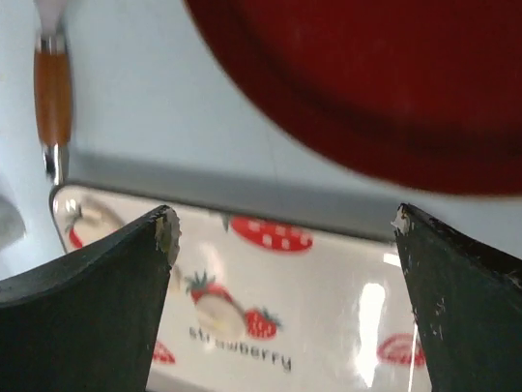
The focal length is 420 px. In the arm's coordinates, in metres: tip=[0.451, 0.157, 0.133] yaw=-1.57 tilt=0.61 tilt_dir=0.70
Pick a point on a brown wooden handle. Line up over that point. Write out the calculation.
Brown wooden handle: pixel (51, 68)
Going straight down, the gripper lands at: (364, 121)
Offset right in the image ≈ -0.231 m
Offset up in the image ≈ 0.015 m
Image right, in the arm's axes = (cos(yaw), sin(yaw)) = (cos(-1.57), sin(-1.57)) = (0.001, -1.000)
Image up, in the arm's axes = (-sin(yaw), cos(yaw)) = (1.000, 0.001)
Move = offset right × image right + offset up × image up = -0.231 × (0.001, -1.000) + 0.015 × (1.000, 0.001) = (0.015, 0.231) m
Goal = tip + move = (0.451, 0.157) + (0.015, 0.231) = (0.466, 0.388) m
Length of the move = √(0.015² + 0.231²) = 0.231 m
Lined up already (within 0.02 m)? 0.231 ≥ 0.02, so no
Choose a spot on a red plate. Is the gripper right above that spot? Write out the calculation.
Red plate: pixel (475, 70)
Going straight down, the gripper lands at: (364, 121)
Offset right in the image ≈ 0.054 m
Offset up in the image ≈ 0.035 m
Image right, in the arm's axes = (cos(yaw), sin(yaw)) = (cos(-1.57), sin(-1.57)) = (0.001, -1.000)
Image up, in the arm's axes = (-sin(yaw), cos(yaw)) = (1.000, 0.001)
Move = offset right × image right + offset up × image up = 0.054 × (0.001, -1.000) + 0.035 × (1.000, 0.001) = (0.035, -0.054) m
Goal = tip + move = (0.451, 0.157) + (0.035, -0.054) = (0.486, 0.103) m
Length of the move = √(0.035² + (-0.054)²) = 0.064 m
Lined up (within 0.02 m)? 0.064 ≥ 0.02, so no
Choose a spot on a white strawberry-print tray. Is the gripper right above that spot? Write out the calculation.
White strawberry-print tray: pixel (287, 321)
Going straight down, the gripper lands at: (364, 121)
Offset right in the image ≈ -0.051 m
Offset up in the image ≈ -0.184 m
Image right, in the arm's axes = (cos(yaw), sin(yaw)) = (cos(-1.57), sin(-1.57)) = (0.001, -1.000)
Image up, in the arm's axes = (-sin(yaw), cos(yaw)) = (1.000, 0.001)
Move = offset right × image right + offset up × image up = -0.051 × (0.001, -1.000) + (-0.184) × (1.000, 0.001) = (-0.184, 0.051) m
Goal = tip + move = (0.451, 0.157) + (-0.184, 0.051) = (0.267, 0.208) m
Length of the move = √((-0.184)² + 0.051²) = 0.191 m
Lined up (within 0.02 m)? 0.191 ≥ 0.02, so no
